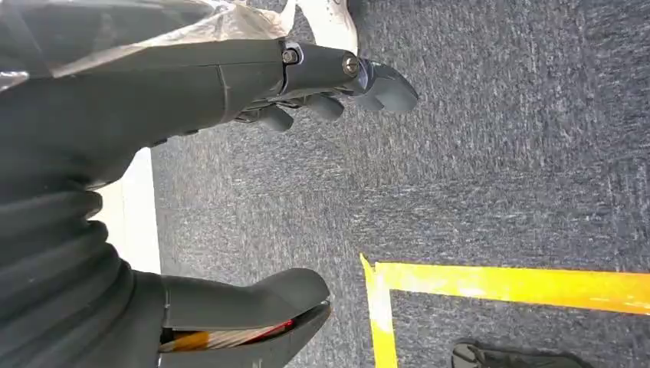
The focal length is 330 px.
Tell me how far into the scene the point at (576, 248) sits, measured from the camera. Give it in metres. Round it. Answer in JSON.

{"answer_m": 0.54}

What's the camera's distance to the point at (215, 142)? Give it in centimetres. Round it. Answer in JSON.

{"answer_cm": 120}

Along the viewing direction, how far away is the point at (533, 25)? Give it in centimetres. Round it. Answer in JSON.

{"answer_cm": 56}

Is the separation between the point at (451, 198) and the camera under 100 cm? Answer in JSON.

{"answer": true}

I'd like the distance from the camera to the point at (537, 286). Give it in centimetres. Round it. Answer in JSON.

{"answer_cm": 58}

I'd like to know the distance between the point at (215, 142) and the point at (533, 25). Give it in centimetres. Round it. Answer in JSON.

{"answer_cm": 100}

